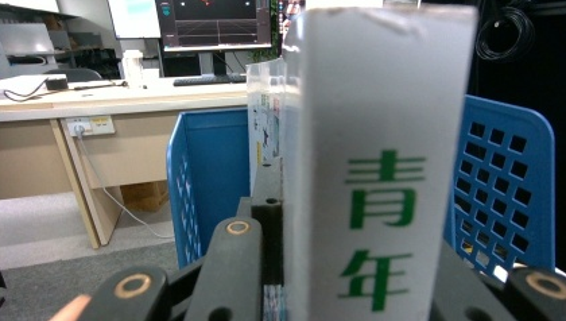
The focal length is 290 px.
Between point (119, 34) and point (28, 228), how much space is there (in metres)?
3.06

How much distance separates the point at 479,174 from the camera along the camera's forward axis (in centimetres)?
26.4

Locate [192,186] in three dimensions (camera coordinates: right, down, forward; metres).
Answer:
(-0.072, 0.021, 0.232)

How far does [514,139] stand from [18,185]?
1.71 meters

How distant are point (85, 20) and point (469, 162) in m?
5.26

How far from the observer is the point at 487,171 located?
0.877 ft

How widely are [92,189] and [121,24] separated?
128.79 inches

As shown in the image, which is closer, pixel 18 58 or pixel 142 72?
pixel 142 72

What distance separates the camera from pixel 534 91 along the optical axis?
1.03 metres

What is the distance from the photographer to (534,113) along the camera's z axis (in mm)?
205

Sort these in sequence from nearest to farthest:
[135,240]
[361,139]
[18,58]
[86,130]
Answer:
1. [361,139]
2. [86,130]
3. [135,240]
4. [18,58]

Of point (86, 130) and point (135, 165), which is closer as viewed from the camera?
point (86, 130)

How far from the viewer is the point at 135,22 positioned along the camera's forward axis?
377.7 cm

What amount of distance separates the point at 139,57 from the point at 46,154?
1.963 ft

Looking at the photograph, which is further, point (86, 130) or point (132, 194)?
point (132, 194)

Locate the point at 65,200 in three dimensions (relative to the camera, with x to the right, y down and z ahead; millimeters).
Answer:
(-1427, 261, 1906)

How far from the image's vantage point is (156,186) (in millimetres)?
1742

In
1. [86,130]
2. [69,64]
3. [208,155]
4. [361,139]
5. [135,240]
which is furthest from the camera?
[69,64]

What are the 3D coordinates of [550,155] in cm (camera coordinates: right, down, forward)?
(18.4, -0.3, 19.9)

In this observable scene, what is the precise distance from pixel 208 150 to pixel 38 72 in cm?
498.1

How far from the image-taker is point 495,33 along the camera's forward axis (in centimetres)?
105.1

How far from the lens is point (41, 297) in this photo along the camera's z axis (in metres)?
1.21

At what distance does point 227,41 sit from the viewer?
1.67 m
